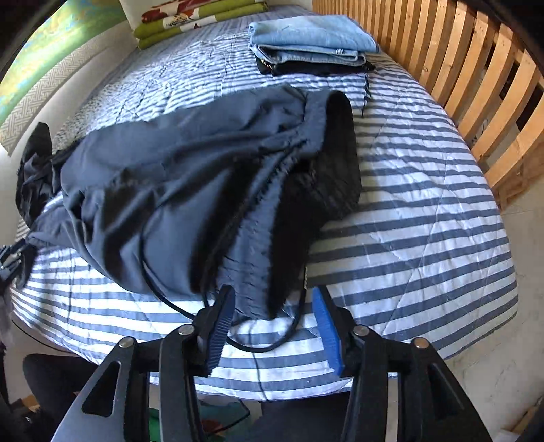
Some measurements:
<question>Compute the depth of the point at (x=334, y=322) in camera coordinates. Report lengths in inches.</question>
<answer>3.0 inches</answer>
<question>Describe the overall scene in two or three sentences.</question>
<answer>A dark garment lies spread out on a bed, with a folded stack of clothing behind it. Two black robotic grippers with blue tips reach in from the bottom of the view. Part of another dark mechanical device is visible at the left edge.</answer>
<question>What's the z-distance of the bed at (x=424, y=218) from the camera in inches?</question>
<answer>7.3 inches</answer>
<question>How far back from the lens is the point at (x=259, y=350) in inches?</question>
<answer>6.5 inches</answer>
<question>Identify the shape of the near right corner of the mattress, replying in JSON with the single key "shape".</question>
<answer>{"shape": "rounded"}</answer>
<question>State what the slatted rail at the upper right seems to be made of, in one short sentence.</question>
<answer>It seems to be made of wood.</answer>
